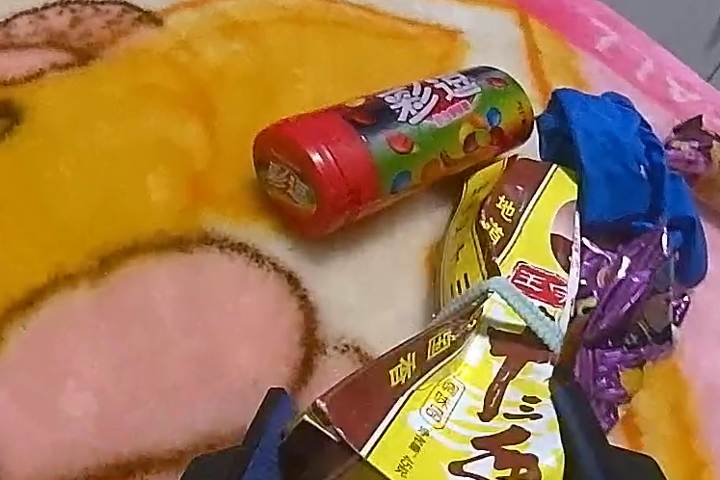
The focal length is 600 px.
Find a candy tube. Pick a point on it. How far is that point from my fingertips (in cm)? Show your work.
Where the fingertips would meet: pixel (415, 418), depth ≈ 13.1 cm
Candy tube: pixel (388, 144), depth ≈ 15.0 cm
Forward = object depth - fingertip depth = 15.0 - 13.1 = 1.9 cm
Right of the fingertips ≈ -0.7 cm
Down from the fingertips ≈ -6.5 cm
Straight-line distance = √(forward² + right² + down²) = √(1.9² + (-0.7)² + (-6.5)²) = 6.8 cm
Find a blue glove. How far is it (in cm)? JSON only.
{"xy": [620, 173], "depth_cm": 16.9}
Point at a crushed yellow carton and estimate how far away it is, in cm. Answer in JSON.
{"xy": [456, 452], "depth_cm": 10.0}
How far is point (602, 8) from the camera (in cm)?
38.5
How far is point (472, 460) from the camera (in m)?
0.100
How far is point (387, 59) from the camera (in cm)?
22.8
